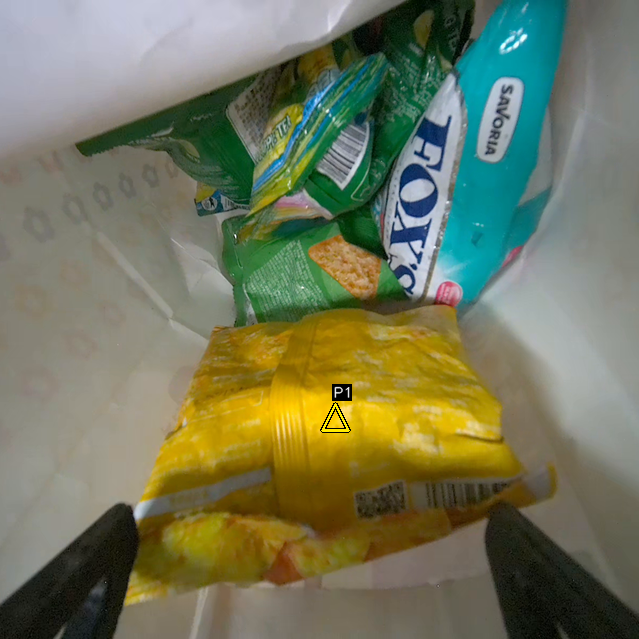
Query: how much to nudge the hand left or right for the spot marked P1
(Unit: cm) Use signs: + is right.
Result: 0.7
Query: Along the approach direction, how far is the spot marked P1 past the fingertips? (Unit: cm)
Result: 3.0
